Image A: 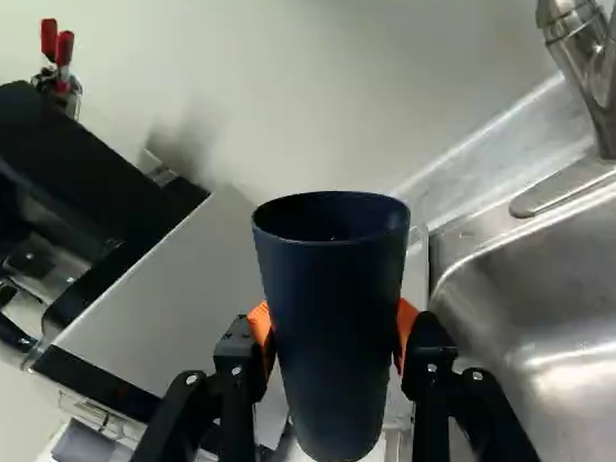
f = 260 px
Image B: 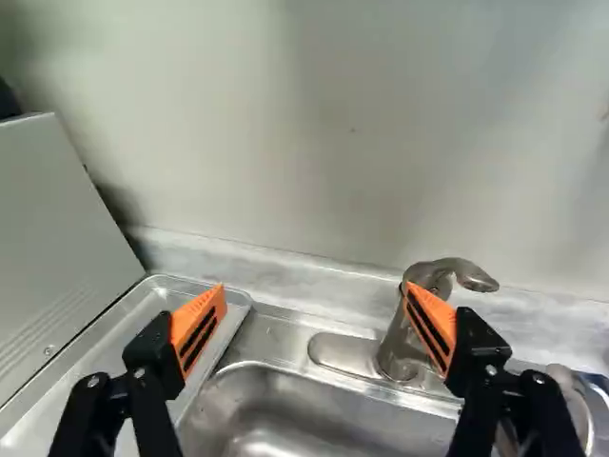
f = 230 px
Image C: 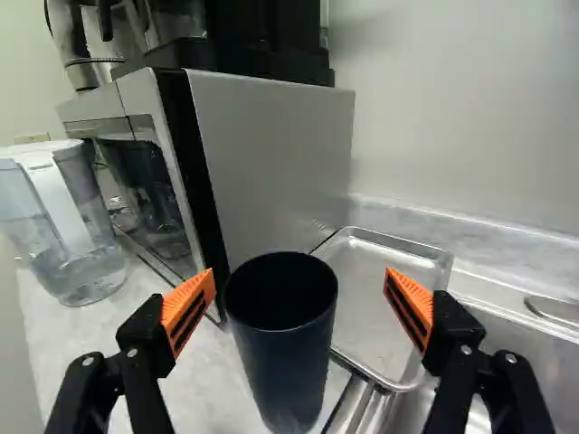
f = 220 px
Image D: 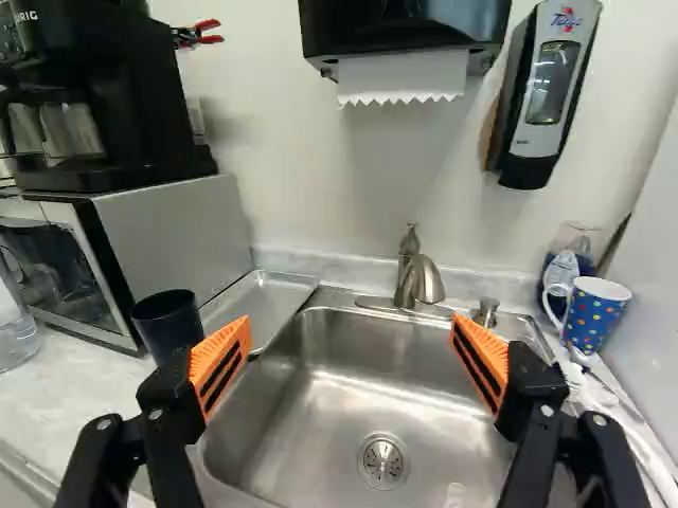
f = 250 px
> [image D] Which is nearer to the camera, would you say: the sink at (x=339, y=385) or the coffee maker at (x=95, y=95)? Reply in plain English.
That's the coffee maker.
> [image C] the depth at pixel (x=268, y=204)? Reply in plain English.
30.8 centimeters.
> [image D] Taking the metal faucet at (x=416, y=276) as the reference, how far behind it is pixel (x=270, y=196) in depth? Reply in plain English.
Pixel (x=270, y=196) sits 31.8 centimeters further back.
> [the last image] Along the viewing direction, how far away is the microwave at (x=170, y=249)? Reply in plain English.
52.6 centimeters from the camera.
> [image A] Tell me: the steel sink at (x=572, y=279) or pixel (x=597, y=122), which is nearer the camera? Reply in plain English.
I'd say pixel (x=597, y=122).
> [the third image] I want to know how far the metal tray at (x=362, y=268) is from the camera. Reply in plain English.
Somewhere near 44.8 centimeters.
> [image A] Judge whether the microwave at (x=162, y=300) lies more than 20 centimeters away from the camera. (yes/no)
yes
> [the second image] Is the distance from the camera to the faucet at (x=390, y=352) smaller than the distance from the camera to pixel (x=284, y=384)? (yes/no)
yes
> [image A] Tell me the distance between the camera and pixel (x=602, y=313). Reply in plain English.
Roughly 30.4 centimeters from the viewpoint.
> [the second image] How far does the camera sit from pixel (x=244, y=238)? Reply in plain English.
Depth: 41.6 centimeters.
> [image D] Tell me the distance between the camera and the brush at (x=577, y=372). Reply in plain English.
That's 45.4 centimeters.
